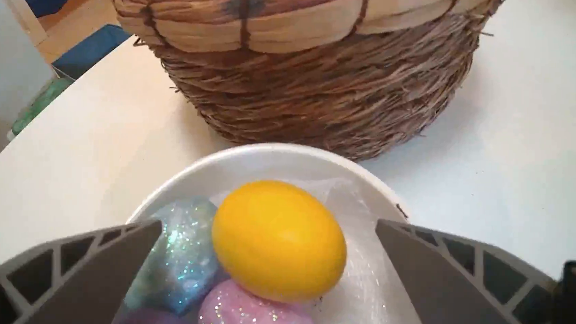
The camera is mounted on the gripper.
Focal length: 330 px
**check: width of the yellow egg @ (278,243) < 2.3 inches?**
Yes.

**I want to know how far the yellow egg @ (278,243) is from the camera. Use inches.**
4.0 inches.

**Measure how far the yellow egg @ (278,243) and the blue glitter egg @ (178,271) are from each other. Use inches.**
1.8 inches.

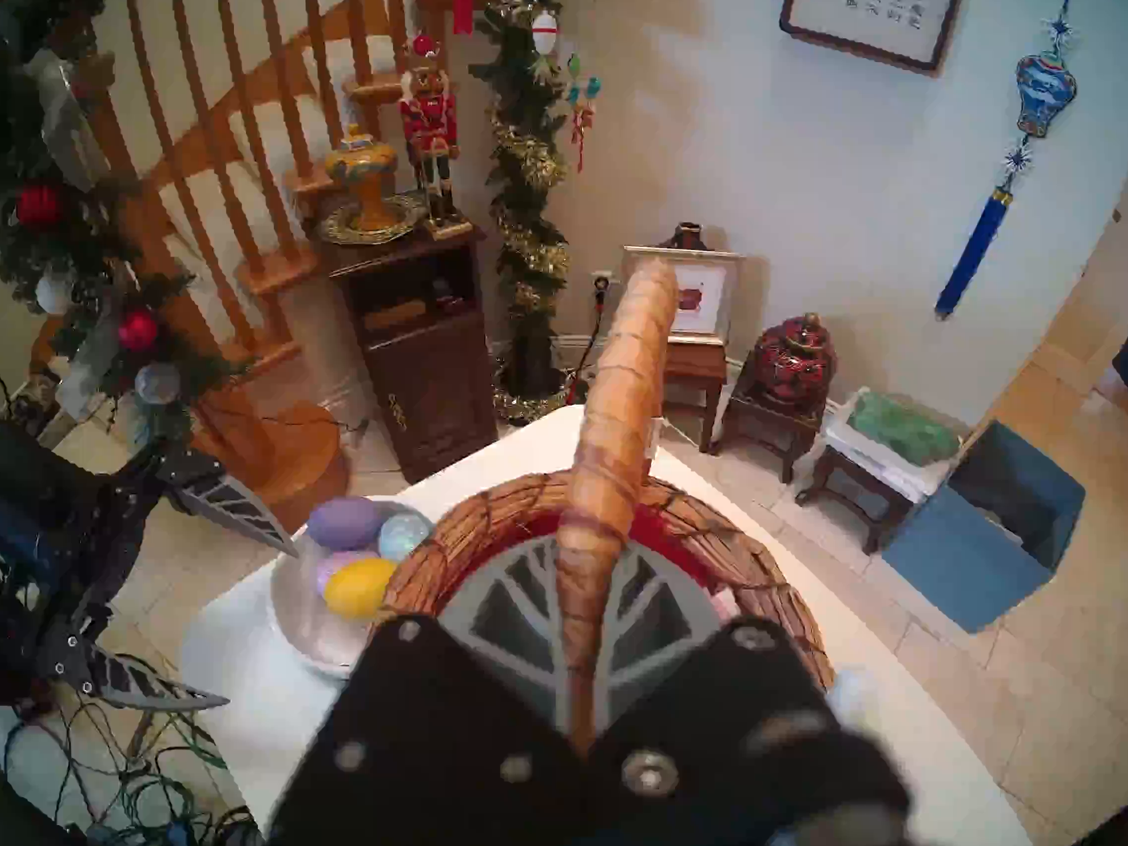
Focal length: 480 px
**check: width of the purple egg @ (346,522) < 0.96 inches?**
No.

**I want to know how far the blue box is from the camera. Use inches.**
41.6 inches.

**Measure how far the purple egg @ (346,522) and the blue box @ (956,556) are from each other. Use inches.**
52.6 inches.

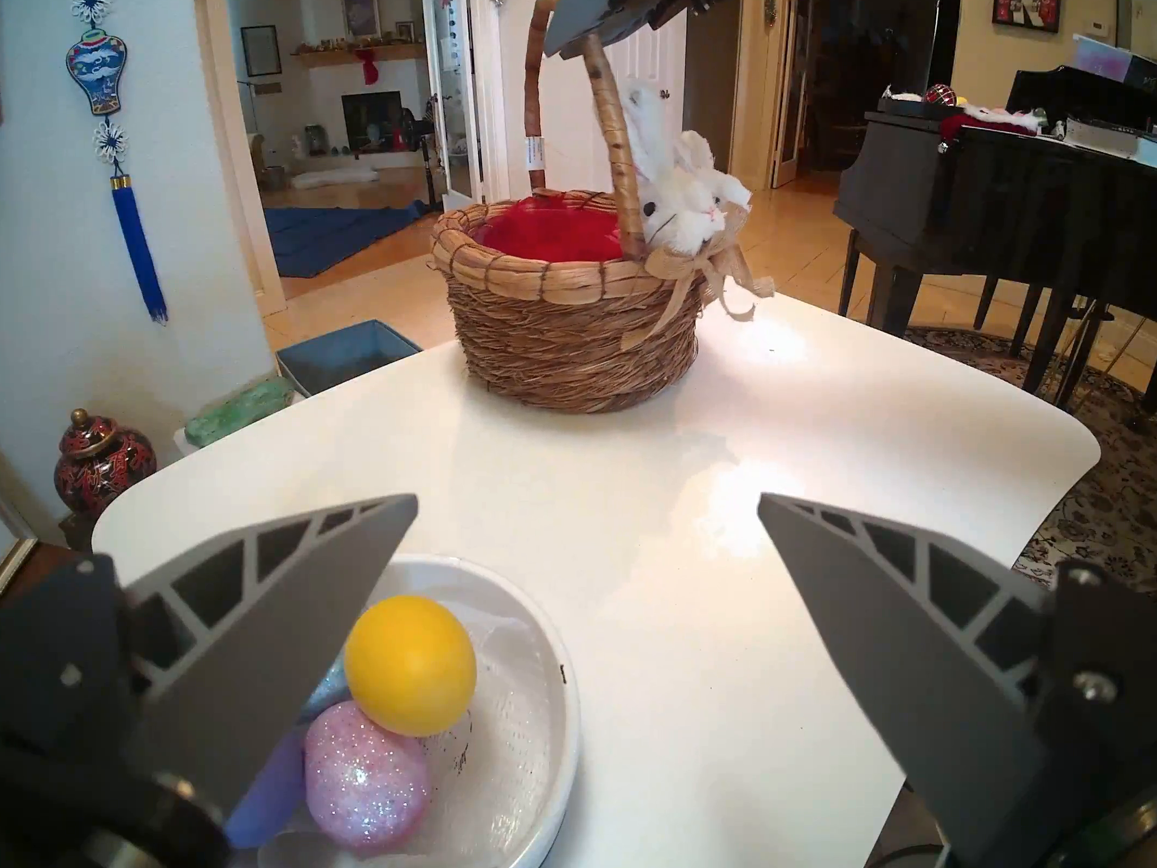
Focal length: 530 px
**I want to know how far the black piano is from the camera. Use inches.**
36.5 inches.

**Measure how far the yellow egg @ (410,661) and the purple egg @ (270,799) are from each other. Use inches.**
2.2 inches.

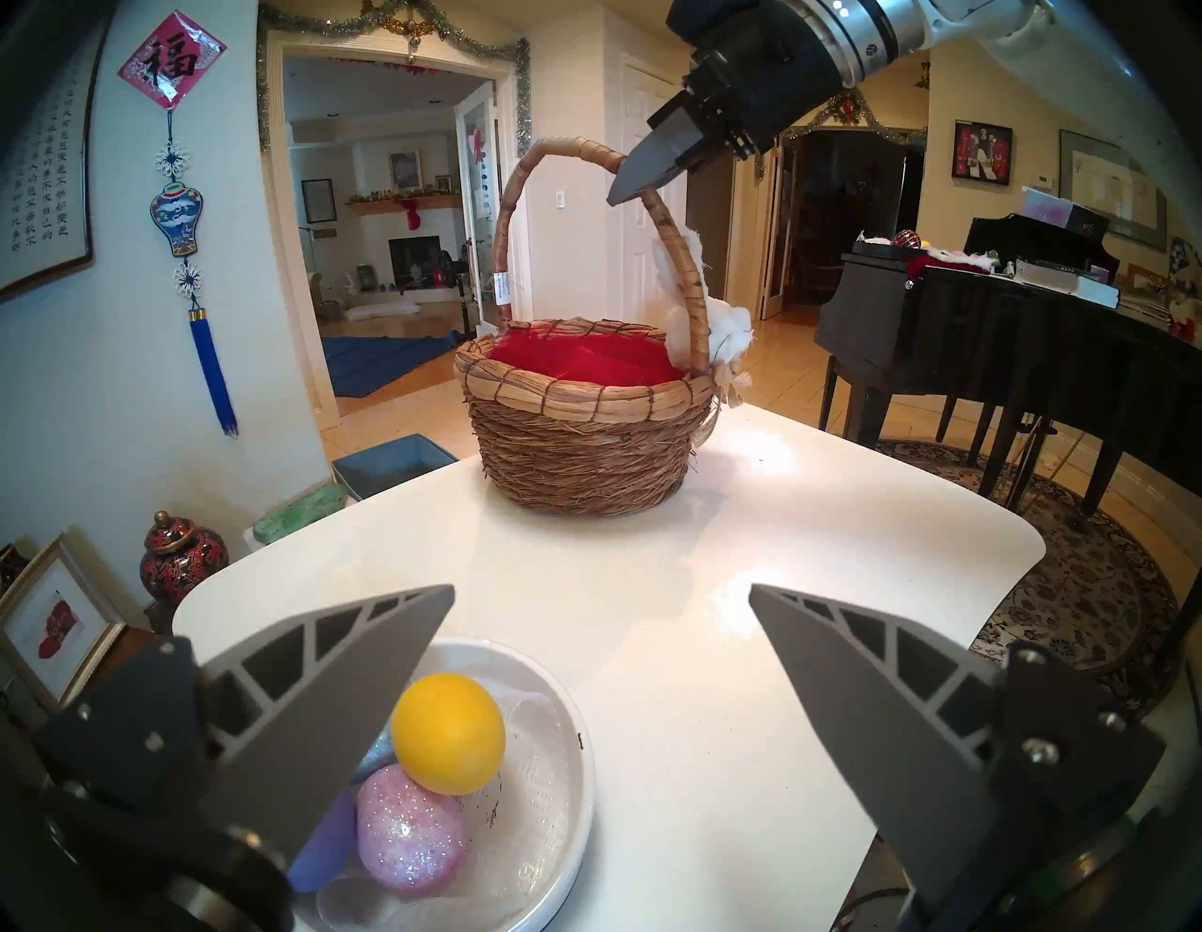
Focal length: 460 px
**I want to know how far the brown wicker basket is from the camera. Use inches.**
13.0 inches.

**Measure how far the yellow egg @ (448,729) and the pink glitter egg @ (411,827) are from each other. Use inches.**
1.5 inches.

